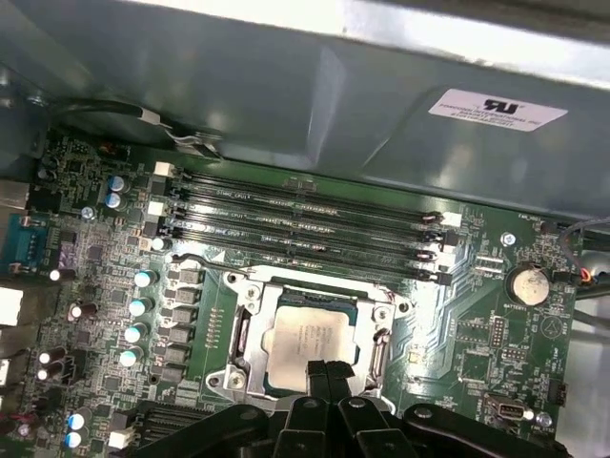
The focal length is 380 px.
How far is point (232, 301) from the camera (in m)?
0.20
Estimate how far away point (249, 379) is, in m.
0.20
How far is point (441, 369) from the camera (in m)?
0.20
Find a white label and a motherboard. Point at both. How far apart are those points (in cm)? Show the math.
White label: at (473, 107), depth: about 9.8 cm
Motherboard: at (197, 276), depth: about 19.7 cm
Difference in the image plane: about 11.4 cm
Depth difference = 19.7 - 9.8 = 9.9 cm
Straight-line distance = sqrt(difference in the image plane^2 + depth difference^2) = sqrt(11.4^2 + 9.9^2) = 15.1 cm
